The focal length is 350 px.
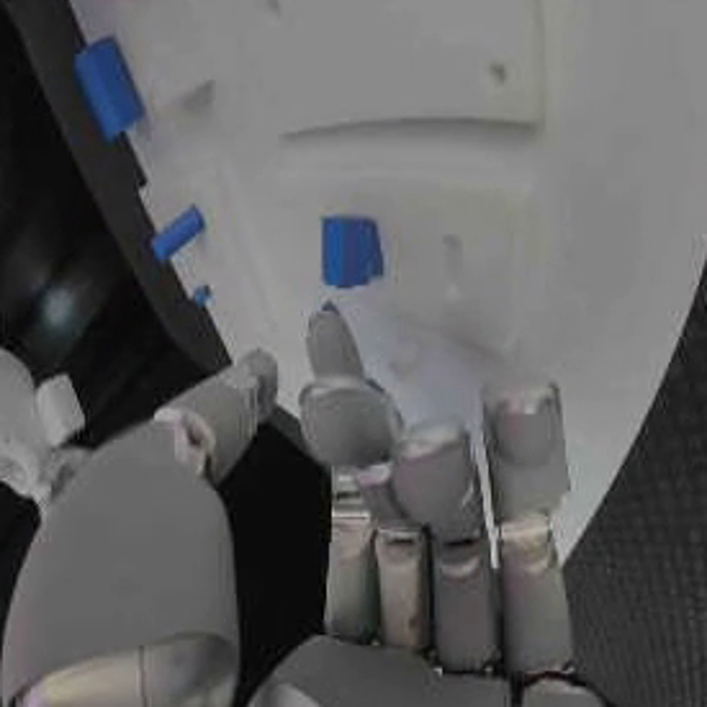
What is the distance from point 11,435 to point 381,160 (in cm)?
31.7

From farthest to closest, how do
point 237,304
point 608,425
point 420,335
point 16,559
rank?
point 16,559
point 237,304
point 420,335
point 608,425

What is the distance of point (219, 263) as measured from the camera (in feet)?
0.821

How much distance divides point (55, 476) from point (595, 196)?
1.305 ft

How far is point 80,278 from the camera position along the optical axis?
3.030 ft

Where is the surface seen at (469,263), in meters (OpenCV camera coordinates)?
(0.039, -0.025, 0.117)

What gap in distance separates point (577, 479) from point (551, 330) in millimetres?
62

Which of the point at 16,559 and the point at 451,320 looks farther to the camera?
the point at 16,559

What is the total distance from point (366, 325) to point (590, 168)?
121 mm

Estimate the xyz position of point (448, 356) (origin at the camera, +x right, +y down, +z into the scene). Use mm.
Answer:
(43, 0, 157)

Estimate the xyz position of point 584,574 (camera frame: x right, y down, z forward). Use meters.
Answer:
(0.140, 0.096, 0.165)

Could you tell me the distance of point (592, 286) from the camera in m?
0.097

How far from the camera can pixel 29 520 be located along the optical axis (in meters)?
0.912

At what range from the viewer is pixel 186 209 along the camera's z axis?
0.219m

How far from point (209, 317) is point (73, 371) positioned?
1049 mm

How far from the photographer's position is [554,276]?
106 millimetres

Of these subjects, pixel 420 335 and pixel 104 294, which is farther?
pixel 104 294

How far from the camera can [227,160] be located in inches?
7.51

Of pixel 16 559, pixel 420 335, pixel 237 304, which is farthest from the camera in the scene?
pixel 16 559

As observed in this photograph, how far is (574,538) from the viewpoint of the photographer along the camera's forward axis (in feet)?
0.506

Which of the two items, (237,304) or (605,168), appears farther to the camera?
(237,304)

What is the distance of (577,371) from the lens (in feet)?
0.376

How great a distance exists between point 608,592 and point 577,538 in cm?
4.7
